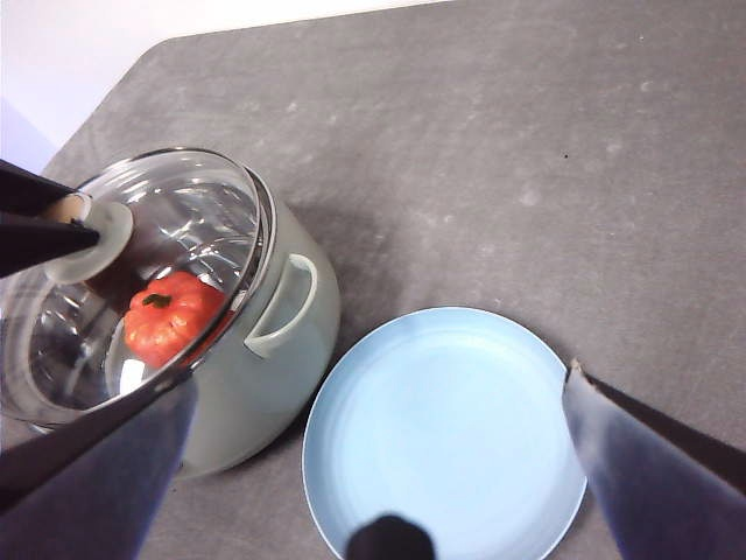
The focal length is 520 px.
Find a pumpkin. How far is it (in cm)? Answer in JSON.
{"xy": [174, 317], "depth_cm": 39.4}
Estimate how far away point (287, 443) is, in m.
0.426
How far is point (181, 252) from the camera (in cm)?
49.1
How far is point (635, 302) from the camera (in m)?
0.391
